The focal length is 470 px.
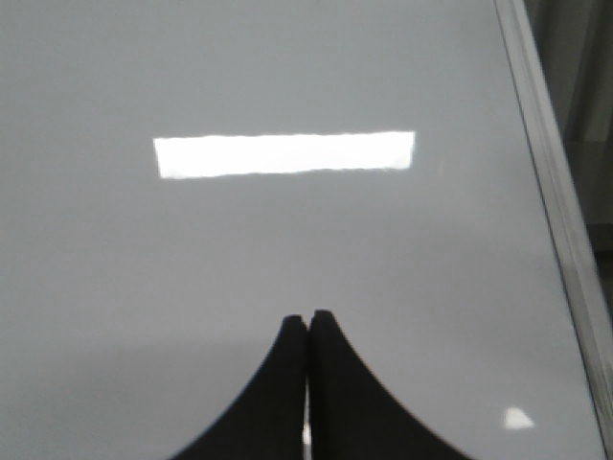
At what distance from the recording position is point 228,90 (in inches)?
11.63

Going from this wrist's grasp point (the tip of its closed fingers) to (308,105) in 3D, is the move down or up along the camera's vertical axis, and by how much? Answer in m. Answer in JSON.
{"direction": "up", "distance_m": 0.104}

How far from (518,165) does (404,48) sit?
0.356ft

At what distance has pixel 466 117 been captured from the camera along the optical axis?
30.5 cm

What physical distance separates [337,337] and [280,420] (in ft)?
0.11

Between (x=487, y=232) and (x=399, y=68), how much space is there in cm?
12.3

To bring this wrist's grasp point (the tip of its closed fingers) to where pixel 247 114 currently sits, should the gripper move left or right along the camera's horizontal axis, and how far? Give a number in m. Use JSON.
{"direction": "left", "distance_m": 0.039}

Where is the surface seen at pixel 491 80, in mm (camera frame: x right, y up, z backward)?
(123, 94, -320)

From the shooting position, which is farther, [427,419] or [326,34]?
[326,34]

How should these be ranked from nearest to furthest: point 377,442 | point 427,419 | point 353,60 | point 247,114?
1. point 377,442
2. point 427,419
3. point 247,114
4. point 353,60

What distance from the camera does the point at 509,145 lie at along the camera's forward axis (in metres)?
0.30

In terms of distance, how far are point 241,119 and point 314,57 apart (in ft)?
0.22

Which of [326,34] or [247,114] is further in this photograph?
[326,34]

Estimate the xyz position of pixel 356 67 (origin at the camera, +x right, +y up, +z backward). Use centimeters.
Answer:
(3.1, 10.1, -31.1)

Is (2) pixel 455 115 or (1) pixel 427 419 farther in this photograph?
(2) pixel 455 115

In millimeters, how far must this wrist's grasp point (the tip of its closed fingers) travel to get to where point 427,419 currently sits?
146

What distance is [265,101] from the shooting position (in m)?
0.29

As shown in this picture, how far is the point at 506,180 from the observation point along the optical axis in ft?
0.94

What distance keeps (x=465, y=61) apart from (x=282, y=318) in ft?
0.70

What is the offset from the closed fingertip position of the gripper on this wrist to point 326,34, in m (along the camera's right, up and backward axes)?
(0.010, 0.157, -0.201)

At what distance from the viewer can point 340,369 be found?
0.09 meters

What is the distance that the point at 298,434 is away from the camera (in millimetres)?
70

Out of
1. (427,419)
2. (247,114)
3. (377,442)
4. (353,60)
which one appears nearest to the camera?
(377,442)

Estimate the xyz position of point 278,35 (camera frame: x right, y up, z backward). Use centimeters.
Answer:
(-2.1, 12.2, -31.4)

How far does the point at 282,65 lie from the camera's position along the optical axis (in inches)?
12.03

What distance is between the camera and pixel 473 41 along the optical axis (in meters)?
0.33
